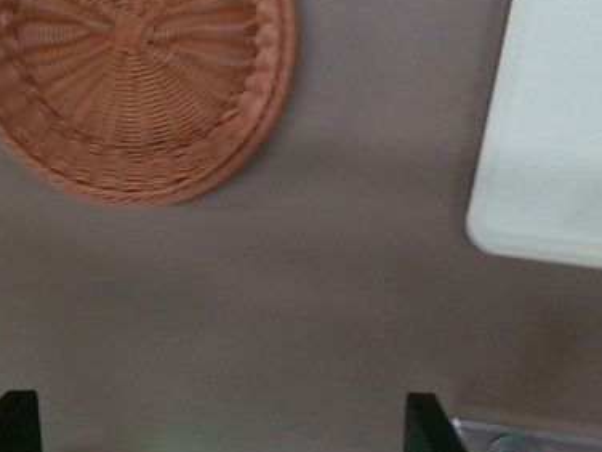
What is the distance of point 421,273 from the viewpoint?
0.600m

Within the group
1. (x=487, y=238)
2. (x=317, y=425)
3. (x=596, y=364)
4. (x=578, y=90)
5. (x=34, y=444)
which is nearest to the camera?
(x=34, y=444)

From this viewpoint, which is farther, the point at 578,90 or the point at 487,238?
the point at 487,238

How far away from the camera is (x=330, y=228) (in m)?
0.592

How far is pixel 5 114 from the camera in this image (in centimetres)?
53.5

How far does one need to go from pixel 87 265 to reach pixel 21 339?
124mm

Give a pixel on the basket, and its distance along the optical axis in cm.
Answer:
(122,16), 52.6 cm

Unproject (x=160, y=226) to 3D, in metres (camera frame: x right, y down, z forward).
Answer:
(-0.138, 0.000, 0.606)

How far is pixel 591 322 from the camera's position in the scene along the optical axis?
0.603 metres

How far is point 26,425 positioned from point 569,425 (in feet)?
2.039

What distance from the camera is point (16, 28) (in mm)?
537

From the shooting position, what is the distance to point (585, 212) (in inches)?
22.26

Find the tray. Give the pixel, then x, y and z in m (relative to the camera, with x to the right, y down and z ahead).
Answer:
(573, 116), at (0.233, -0.094, 0.538)

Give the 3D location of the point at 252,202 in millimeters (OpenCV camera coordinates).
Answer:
(-47, -23, 589)

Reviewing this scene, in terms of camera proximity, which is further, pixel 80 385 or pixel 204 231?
pixel 80 385

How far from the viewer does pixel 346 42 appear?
53.2cm

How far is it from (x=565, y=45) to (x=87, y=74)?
0.414 m

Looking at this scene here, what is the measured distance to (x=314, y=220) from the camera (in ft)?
1.935

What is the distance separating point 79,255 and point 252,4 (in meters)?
0.306
